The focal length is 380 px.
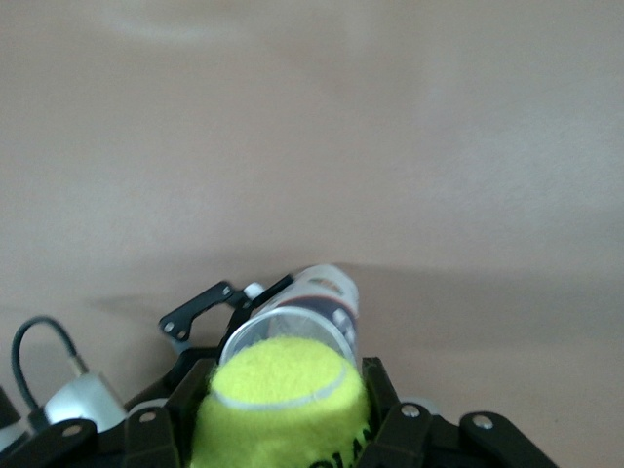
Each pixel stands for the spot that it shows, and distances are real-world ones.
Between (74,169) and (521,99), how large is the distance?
0.500m

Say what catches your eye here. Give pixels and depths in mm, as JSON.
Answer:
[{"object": "held ball", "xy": [283, 400], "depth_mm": 107}]

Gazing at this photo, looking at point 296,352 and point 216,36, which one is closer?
point 296,352

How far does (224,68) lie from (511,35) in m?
0.298

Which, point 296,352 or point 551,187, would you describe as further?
point 551,187

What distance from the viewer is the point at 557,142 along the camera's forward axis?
36.9 cm

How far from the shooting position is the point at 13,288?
46.4 centimetres

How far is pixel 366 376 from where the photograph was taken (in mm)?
141

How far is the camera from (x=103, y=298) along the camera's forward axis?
447 mm

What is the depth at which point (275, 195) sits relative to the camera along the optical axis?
41.1 centimetres

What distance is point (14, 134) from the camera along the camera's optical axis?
1.494 ft

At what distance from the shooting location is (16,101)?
1.487 ft

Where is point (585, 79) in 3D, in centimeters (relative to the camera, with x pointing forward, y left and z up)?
(36.3, -26.3, 15.2)

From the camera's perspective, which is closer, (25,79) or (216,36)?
(216,36)

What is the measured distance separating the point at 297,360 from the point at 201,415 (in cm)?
3.3

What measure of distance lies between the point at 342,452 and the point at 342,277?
27.2 centimetres

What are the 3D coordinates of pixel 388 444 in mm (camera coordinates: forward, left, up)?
(91, -18, -50)

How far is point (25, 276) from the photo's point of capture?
0.461 m
